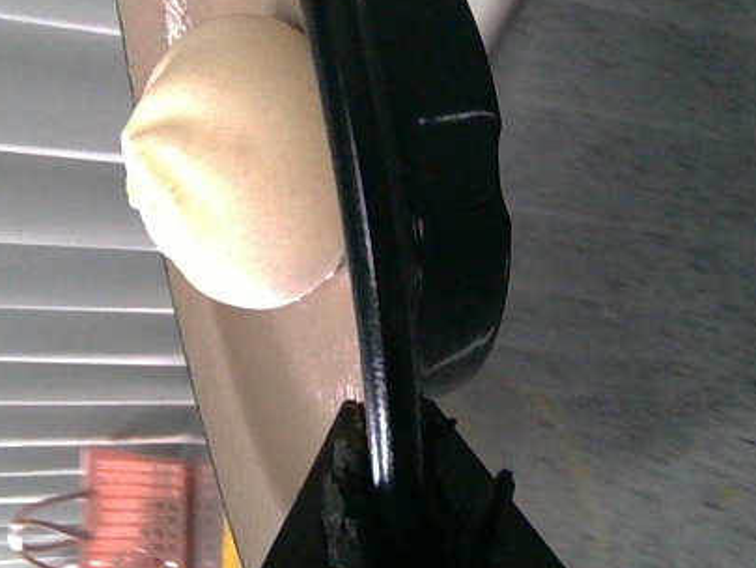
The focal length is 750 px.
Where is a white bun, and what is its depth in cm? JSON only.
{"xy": [224, 133], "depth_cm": 13.6}
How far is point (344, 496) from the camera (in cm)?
7.6
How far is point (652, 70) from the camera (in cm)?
23.5
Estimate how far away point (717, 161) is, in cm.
20.6
